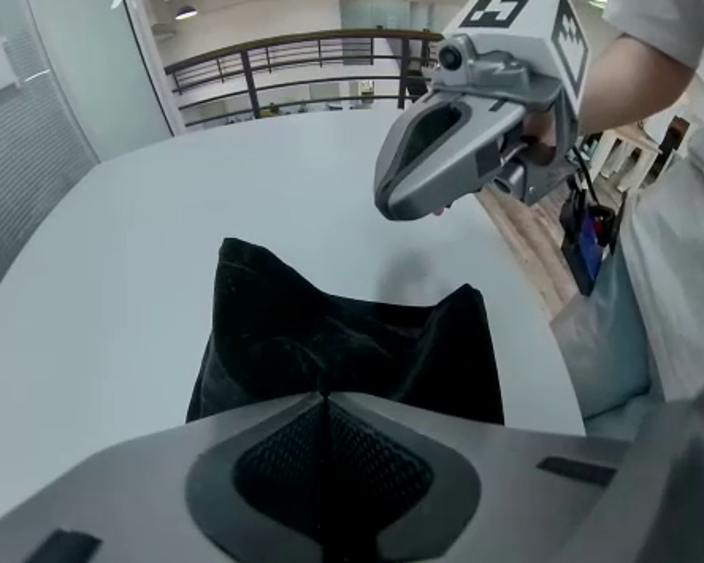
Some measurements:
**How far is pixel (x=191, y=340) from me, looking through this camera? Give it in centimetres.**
About 19.0 cm.

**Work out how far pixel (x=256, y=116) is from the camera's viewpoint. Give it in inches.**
About 68.4 in.

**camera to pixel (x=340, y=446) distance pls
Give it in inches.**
About 3.7 in.

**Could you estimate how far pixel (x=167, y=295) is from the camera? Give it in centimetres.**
About 21.5 cm.

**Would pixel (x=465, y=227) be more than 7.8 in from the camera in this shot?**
Yes.

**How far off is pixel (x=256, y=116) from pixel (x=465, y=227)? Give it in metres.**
About 2.239 m.

